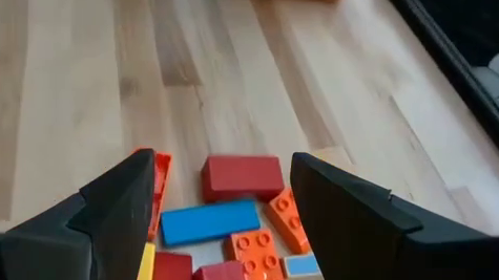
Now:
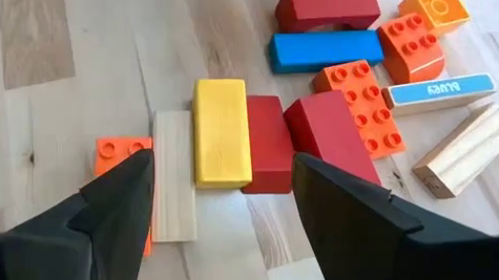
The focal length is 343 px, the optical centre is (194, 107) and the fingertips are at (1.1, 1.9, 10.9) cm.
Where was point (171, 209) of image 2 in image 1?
out of view
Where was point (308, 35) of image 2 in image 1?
[211, 206]
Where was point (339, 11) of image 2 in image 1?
[248, 184]
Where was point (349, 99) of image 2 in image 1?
[249, 268]
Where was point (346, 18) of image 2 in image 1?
[253, 190]
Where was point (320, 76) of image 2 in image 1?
[226, 243]
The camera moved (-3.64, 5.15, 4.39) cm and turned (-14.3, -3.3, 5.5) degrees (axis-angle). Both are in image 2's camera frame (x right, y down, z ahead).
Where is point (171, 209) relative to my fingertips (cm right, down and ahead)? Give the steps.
Match in image 1: out of view, so can't triangulate
Depth ≈ 19.0 cm
Right of the camera = (x - centre x) × depth / focal length = (171 - 194) × 19.0 / 343 = -1.3 cm
Down from the camera = (y - centre y) × depth / focal length = (209 - 107) × 19.0 / 343 = 5.7 cm
From the fingertips = (right, down, depth) - fingertips = (-1.3, 5.7, 19.0) - (1.1, 1.9, 10.9) = (-2.4, 3.8, 8.1) cm
Would closing now pinch that exact spot? no
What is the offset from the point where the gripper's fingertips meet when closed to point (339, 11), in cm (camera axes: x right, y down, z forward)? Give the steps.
Match in image 1: (248, 184)
Lens distortion: small
Corrected for the turn = (248, 184) rotated by (14.3, 3.3, -5.5) degrees = (270, 91)
Parallax in y = 91 - 11 = 80 px
Pixels from centre = 91 - 107 = -16 px
Depth = (focal length × move down - pixels from centre × move ahead) / parallax = (343 × 5.15 - (-16) × 4.39) / 80 = (1766.45 - (-70.24)) / 80 = 1836.69 / 80 = 23.0 cm
Right of the camera = (x - centre x) × depth / focal length = (339 - 194) × 23.0 / 343 = 9.7 cm
Down from the camera = (y - centre y) × depth / focal length = (11 - 107) × 23.0 / 343 = -6.4 cm
From the fingertips = (right, down, depth) - fingertips = (9.7, -6.4, 23.0) - (1.1, 1.9, 10.9) = (8.6, -8.3, 12.1) cm
Would closing now pinch that exact spot? no
